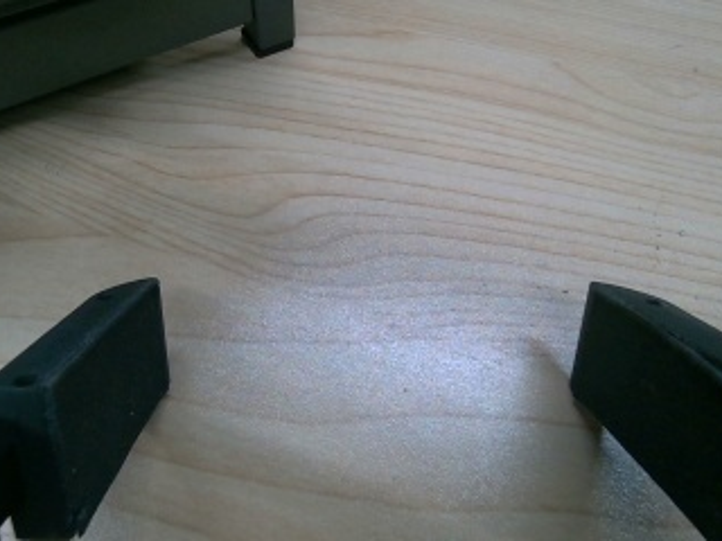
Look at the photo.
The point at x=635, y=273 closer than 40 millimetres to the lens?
No
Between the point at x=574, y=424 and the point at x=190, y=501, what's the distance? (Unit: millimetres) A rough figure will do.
53
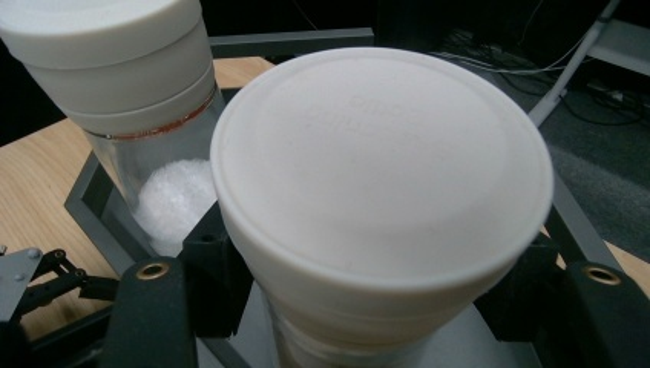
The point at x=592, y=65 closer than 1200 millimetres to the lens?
No
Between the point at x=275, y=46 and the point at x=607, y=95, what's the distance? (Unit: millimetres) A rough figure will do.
2151
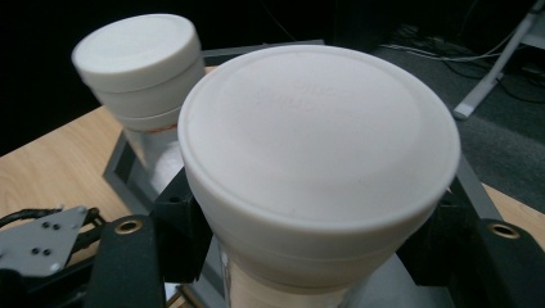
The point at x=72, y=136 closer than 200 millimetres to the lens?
No
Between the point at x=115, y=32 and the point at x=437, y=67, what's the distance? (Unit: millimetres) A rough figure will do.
2057
